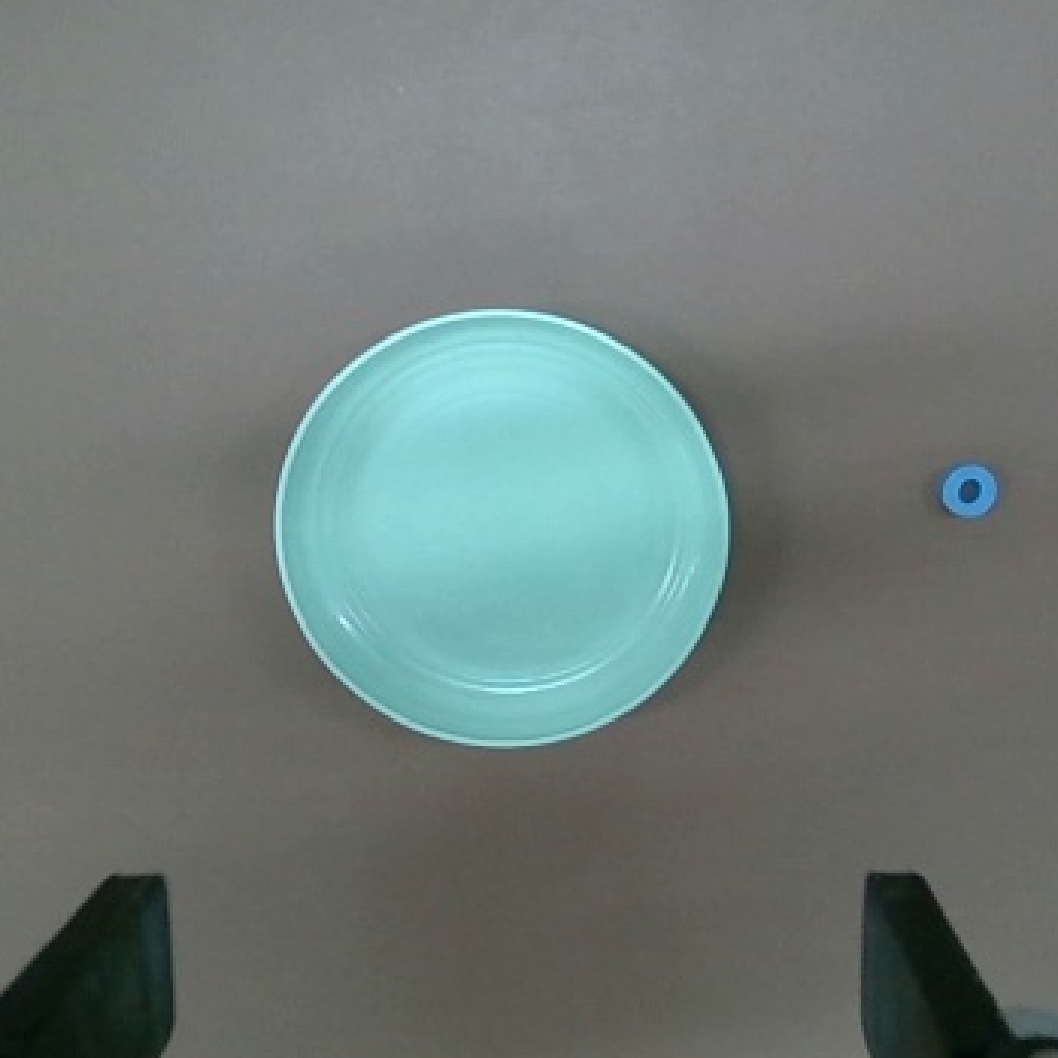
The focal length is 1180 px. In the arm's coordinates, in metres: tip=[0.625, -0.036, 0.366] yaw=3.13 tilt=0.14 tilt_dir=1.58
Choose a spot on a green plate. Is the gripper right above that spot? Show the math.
Green plate: pixel (501, 501)
Spot straight below the gripper: (568, 408)
Error right in the image ≈ -0.032 m
Error up in the image ≈ -0.041 m
Image right, in the arm's axes = (cos(yaw), sin(yaw)) = (cos(3.13), sin(3.13)) = (-1.000, 0.012)
Image up, in the arm's axes = (-sin(yaw), cos(yaw)) = (-0.012, -1.000)
Move = error right * image right + error up * image up = -0.032 * (-1.000, 0.012) + (-0.041) * (-0.012, -1.000) = (0.032, 0.041) m
New position = tip + move = (0.625, -0.036) + (0.032, 0.041) = (0.657, 0.005) m
Distance to move = sqrt(0.032^2 + 0.041^2) = 0.052 m
Lined up (within 0.02 m)? 0.052 >= 0.02, so no
